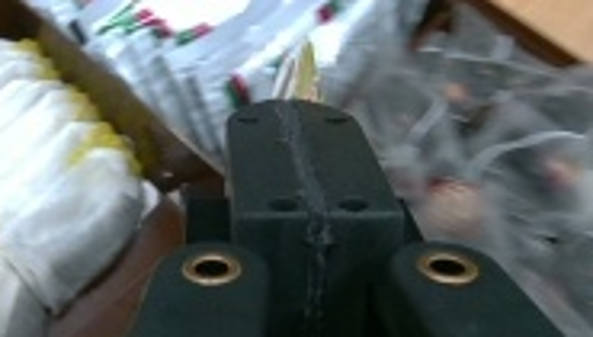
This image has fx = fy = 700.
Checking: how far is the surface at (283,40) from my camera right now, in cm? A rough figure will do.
26 centimeters

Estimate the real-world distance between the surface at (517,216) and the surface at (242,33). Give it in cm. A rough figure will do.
11 centimeters

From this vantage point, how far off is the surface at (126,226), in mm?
247 millimeters

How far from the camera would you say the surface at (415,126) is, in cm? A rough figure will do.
25 centimeters

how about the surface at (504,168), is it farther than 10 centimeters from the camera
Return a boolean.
True

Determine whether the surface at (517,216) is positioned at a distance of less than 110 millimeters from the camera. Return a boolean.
False

